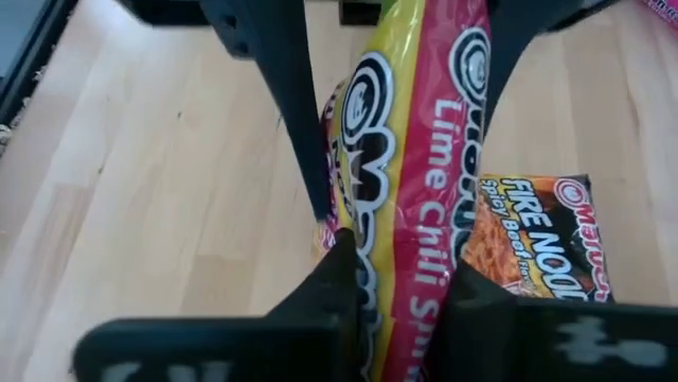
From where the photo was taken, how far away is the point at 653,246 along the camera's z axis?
23.8 cm

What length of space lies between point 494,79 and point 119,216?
266 millimetres

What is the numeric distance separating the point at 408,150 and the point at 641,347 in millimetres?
47

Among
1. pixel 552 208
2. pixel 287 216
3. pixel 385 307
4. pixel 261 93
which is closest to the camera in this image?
pixel 385 307

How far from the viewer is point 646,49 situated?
29.6 cm

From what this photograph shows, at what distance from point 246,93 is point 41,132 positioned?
0.568ft

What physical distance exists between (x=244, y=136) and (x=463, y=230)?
0.23 meters

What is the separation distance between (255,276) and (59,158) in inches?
7.55

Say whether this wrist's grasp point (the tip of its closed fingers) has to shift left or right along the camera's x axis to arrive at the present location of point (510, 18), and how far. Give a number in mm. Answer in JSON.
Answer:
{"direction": "right", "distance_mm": 42}

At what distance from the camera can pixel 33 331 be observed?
9.05 inches

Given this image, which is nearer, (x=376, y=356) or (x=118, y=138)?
(x=376, y=356)

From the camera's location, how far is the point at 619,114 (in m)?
0.28

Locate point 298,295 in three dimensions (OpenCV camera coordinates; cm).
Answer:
(-0.7, 2.0, 6.5)

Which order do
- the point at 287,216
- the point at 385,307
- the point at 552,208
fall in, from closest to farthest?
the point at 385,307 < the point at 552,208 < the point at 287,216

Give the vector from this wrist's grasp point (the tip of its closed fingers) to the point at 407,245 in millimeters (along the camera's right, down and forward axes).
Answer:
(4, -7, -38)

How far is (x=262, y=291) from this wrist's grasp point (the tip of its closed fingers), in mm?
149

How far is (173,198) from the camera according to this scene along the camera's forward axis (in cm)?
26.1

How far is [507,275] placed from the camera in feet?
0.65

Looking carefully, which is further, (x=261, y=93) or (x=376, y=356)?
(x=261, y=93)

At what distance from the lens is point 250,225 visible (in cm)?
25.2

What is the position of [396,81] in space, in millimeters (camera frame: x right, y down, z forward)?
(13, -23, 73)

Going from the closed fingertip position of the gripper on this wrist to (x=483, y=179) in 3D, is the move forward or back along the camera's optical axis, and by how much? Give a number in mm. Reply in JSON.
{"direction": "forward", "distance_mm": 116}

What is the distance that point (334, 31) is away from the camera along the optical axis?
0.31 m

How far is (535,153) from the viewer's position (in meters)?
0.27

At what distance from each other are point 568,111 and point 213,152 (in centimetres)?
28.8

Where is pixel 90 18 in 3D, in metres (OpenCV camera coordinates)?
(-0.236, -0.164, 0.328)
